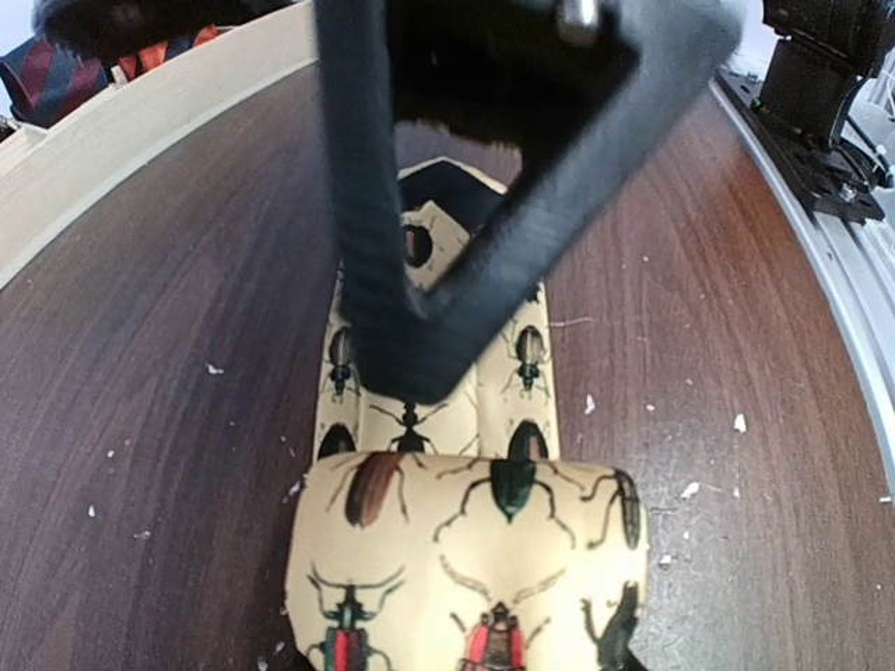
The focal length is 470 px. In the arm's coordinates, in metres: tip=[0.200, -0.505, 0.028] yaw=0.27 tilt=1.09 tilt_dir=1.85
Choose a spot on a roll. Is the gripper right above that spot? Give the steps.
Roll: at (469, 559)
Where the gripper would land: (464, 593)
Gap right in the image ≈ 0.001 m
Gap up in the image ≈ -0.001 m
Image right, in the arm's axes = (cos(yaw), sin(yaw)) = (cos(0.27), sin(0.27)) = (0.964, 0.267)
Image up, in the arm's axes = (-sin(yaw), cos(yaw)) = (-0.267, 0.964)
Move = gap right × image right + gap up × image up = 0.001 × (0.964, 0.267) + (-0.001) × (-0.267, 0.964) = (0.001, -0.001) m
New position = tip + move = (0.200, -0.505) + (0.001, -0.001) = (0.201, -0.506) m
Distance to move = √(0.001² + (-0.001)²) = 0.001 m
Lined up (within 0.02 m)? 0.001 < 0.02, so yes
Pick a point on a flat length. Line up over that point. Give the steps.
Flat length: at (427, 420)
Where the gripper would land: (464, 593)
Gap right in the image ≈ -0.011 m
Gap up in the image ≈ 0.048 m
Image right, in the arm's axes = (cos(yaw), sin(yaw)) = (cos(0.27), sin(0.27)) = (0.964, 0.267)
Image up, in the arm's axes = (-sin(yaw), cos(yaw)) = (-0.267, 0.964)
Move = gap right × image right + gap up × image up = -0.011 × (0.964, 0.267) + 0.048 × (-0.267, 0.964) = (-0.023, 0.043) m
New position = tip + move = (0.200, -0.505) + (-0.023, 0.043) = (0.177, -0.462) m
Distance to move = √((-0.023)² + 0.043²) = 0.049 m
Already lined up (within 0.02 m)? 0.049 ≥ 0.02, so no
